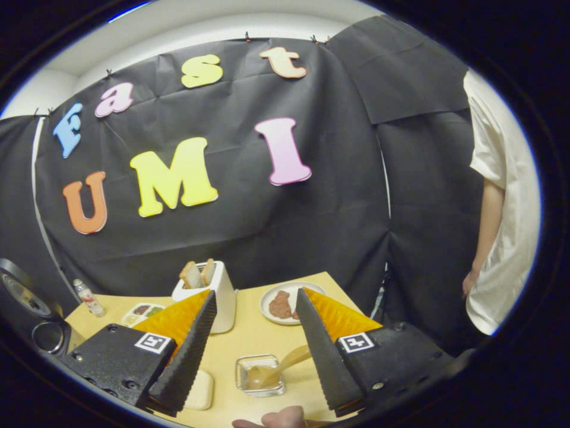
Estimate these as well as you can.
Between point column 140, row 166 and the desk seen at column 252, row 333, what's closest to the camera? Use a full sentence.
Depth-wise, of point column 140, row 166 and the desk seen at column 252, row 333, the nearer is the desk seen at column 252, row 333.

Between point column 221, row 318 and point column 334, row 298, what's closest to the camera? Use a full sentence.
Depth-wise, of point column 221, row 318 and point column 334, row 298, the nearer is point column 221, row 318.

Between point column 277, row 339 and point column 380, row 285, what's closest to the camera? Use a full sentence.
Depth-wise, of point column 277, row 339 and point column 380, row 285, the nearer is point column 277, row 339.

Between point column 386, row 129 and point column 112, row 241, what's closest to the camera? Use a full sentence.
Depth-wise, of point column 386, row 129 and point column 112, row 241, the nearer is point column 112, row 241.

